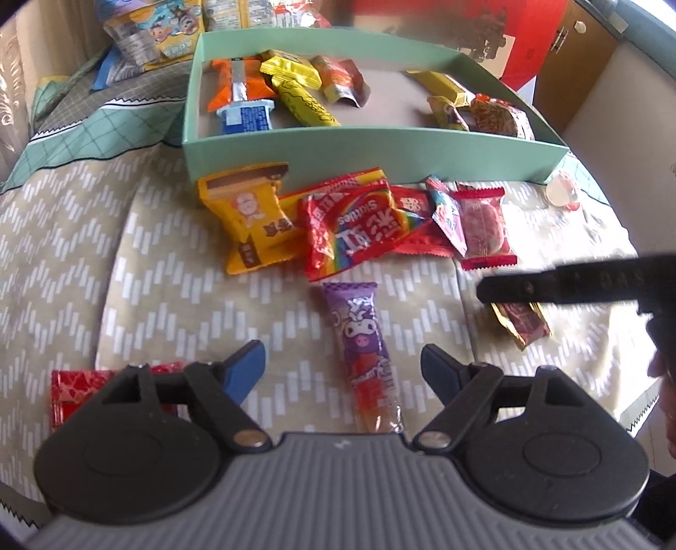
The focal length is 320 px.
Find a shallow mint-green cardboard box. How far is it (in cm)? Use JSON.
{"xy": [372, 156], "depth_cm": 21.3}
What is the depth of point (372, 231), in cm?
19.3
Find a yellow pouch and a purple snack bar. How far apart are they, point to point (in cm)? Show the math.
Yellow pouch: at (249, 224), depth: about 17.5 cm
Purple snack bar: at (367, 359), depth: about 16.0 cm
Difference in the image plane: about 9.9 cm
Depth difference = 17.5 - 16.0 = 1.5 cm
Straight-line distance = sqrt(difference in the image plane^2 + depth difference^2) = sqrt(9.9^2 + 1.5^2) = 10.0 cm
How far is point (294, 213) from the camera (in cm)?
19.7
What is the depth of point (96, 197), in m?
0.197
